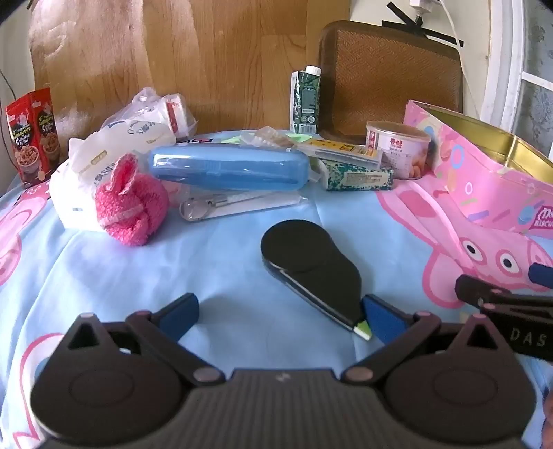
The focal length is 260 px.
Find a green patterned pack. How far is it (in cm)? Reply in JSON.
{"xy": [359, 178], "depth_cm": 22.7}
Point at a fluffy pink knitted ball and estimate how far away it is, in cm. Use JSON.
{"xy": [130, 204], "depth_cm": 15.7}
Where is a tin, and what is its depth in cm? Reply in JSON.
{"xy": [484, 180], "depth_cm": 17.9}
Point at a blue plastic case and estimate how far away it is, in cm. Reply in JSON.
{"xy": [228, 168], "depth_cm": 18.1}
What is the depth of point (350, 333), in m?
0.125
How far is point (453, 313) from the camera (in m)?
0.131
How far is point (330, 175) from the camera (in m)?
0.224
